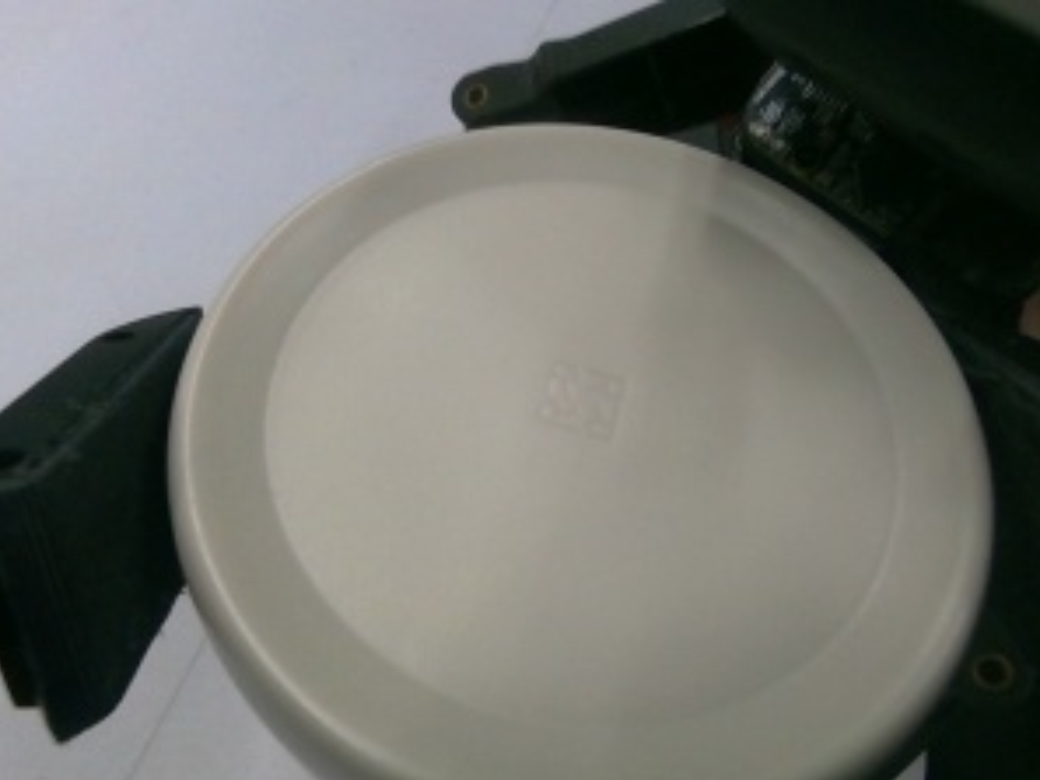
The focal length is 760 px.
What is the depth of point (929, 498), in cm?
7.3
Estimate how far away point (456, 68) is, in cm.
34.8
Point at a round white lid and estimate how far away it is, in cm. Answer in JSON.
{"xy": [579, 487], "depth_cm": 7.3}
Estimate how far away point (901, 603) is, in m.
0.068
